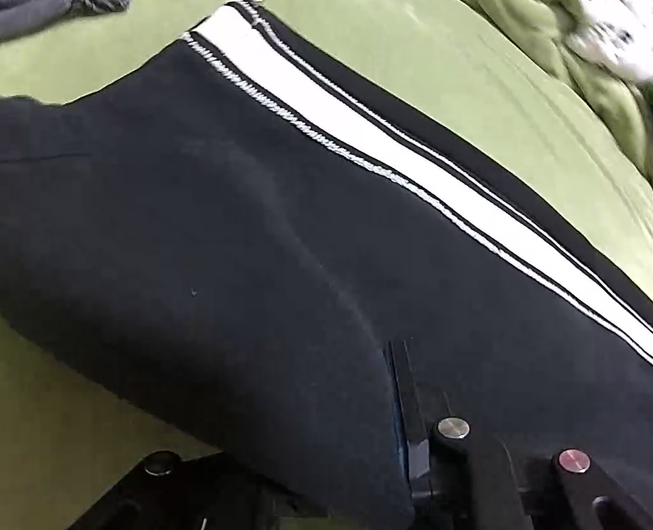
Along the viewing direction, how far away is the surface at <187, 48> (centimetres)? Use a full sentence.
The surface at <187, 48> lies at roughly 15.8 centimetres from the camera.
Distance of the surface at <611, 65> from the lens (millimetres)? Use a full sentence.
The surface at <611, 65> lies at roughly 515 millimetres from the camera.
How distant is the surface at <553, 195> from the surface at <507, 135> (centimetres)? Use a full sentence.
The vector from the surface at <507, 135> to the surface at <553, 195> has a length of 7.2 centimetres.
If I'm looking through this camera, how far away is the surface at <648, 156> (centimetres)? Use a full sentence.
From where the picture was taken, the surface at <648, 156> is about 58.7 centimetres away.
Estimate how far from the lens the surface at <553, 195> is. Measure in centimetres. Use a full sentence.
The distance from the camera to the surface at <553, 195> is 31.4 centimetres.
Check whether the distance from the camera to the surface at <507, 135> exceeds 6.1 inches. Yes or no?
Yes.
